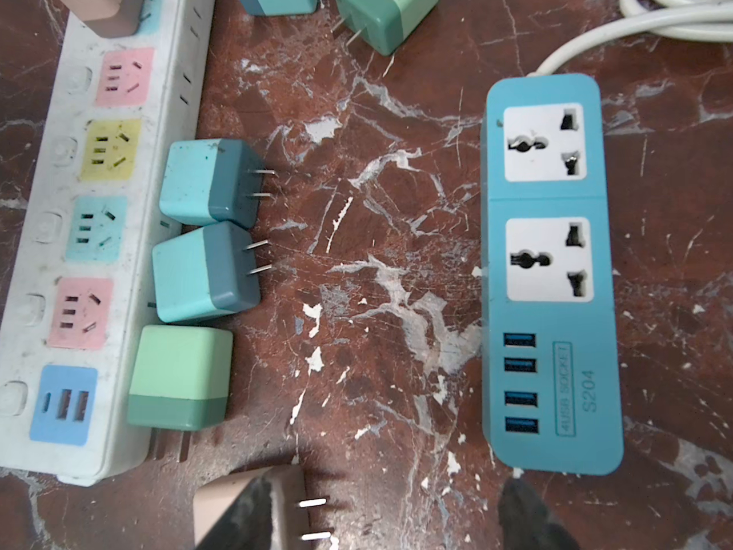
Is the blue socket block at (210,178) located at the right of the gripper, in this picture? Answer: no
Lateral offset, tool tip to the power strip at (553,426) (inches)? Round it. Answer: 3 inches right
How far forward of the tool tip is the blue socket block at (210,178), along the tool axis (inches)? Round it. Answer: 6 inches
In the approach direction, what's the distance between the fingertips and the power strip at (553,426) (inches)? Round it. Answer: 2 inches
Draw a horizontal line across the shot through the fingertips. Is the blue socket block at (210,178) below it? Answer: no
